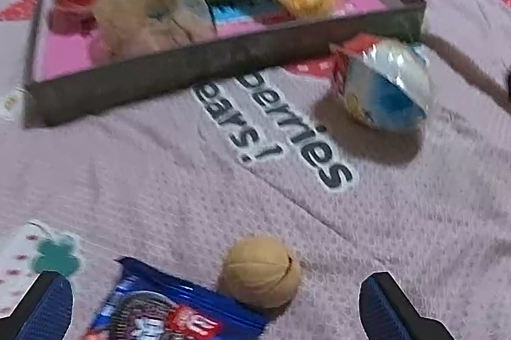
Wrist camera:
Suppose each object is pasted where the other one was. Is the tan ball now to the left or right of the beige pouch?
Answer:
Left.
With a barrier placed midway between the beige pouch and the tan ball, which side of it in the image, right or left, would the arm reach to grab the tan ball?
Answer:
Right.
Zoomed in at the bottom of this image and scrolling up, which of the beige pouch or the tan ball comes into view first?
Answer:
The tan ball.
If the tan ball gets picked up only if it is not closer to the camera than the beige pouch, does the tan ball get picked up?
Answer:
No.
